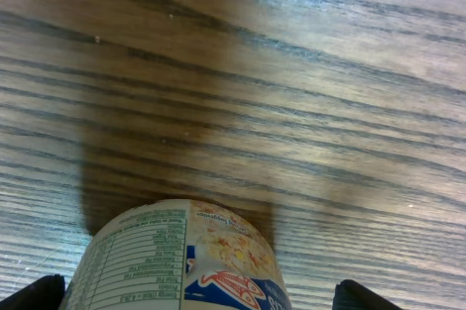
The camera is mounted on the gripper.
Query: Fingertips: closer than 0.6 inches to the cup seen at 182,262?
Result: No.
